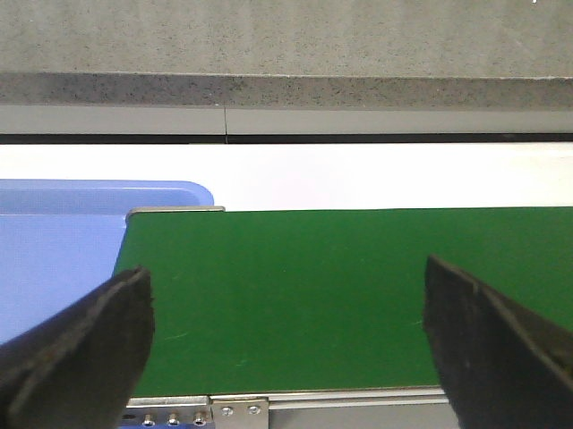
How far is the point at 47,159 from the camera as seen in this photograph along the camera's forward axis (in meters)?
0.485

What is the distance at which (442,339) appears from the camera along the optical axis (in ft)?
0.349

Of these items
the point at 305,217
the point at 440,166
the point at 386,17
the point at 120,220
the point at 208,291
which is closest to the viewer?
the point at 208,291

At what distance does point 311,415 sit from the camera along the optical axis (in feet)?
0.987

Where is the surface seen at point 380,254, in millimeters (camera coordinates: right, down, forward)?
(70, 43, 331)

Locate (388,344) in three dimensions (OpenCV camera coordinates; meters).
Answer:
(0.064, 0.093, 0.279)

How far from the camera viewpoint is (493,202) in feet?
1.548

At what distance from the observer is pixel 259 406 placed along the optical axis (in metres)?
0.254

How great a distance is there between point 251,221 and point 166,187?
0.393 feet

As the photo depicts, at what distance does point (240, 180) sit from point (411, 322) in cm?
25.0

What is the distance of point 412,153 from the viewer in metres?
0.527

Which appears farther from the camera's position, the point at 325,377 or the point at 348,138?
the point at 348,138

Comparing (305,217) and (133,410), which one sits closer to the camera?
(133,410)

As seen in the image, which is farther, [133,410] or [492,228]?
[492,228]

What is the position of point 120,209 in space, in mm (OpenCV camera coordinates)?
(-161, 13, 429)

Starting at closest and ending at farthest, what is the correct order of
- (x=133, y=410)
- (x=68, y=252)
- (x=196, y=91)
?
(x=133, y=410) → (x=68, y=252) → (x=196, y=91)

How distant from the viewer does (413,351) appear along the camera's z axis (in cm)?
27.6

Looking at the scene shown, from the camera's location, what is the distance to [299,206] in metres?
0.453

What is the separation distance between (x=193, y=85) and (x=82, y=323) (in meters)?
0.415

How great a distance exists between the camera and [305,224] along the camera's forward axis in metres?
0.349

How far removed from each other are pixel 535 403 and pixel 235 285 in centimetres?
24.9

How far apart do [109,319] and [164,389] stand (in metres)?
0.187

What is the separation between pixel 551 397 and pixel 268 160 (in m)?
0.449
